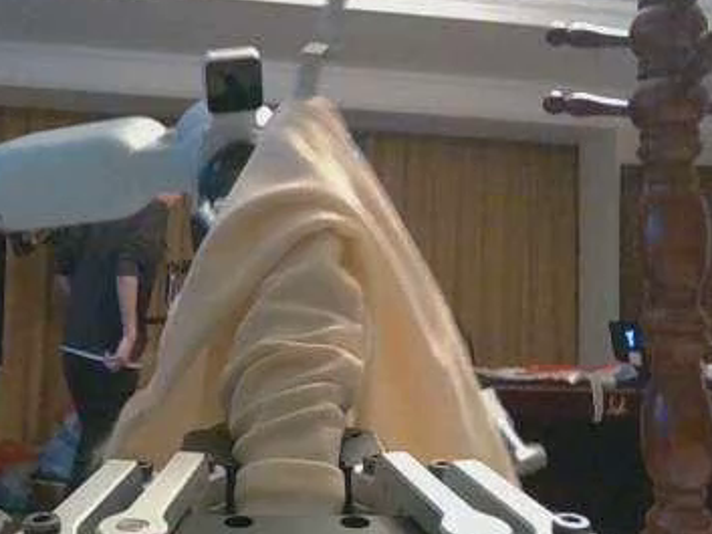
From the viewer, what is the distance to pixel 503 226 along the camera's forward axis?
558.5 cm

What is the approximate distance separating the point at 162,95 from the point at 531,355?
303.0cm

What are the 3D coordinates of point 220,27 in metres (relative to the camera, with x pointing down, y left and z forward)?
(-1.223, 0.687, 3.955)

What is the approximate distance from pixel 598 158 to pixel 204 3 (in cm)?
302.5

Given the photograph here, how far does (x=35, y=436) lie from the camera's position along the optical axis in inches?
182.17

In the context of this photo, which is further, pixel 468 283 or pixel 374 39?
pixel 468 283

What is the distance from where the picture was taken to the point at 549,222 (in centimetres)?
567.7

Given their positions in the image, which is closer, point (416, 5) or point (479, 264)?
point (416, 5)

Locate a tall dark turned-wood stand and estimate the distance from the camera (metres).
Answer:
(670, 178), 1.022 metres

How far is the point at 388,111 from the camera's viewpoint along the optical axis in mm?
4780

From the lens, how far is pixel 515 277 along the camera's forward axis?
18.380 ft

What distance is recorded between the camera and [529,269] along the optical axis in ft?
18.476

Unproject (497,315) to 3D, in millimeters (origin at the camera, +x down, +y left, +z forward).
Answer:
(326, -938, 5560)

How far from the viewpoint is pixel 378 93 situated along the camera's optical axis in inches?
186.47

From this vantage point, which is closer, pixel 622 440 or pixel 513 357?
pixel 622 440

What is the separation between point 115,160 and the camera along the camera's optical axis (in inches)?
24.73

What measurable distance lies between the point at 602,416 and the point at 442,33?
200.4cm

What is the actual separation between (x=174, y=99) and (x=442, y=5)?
160.4cm
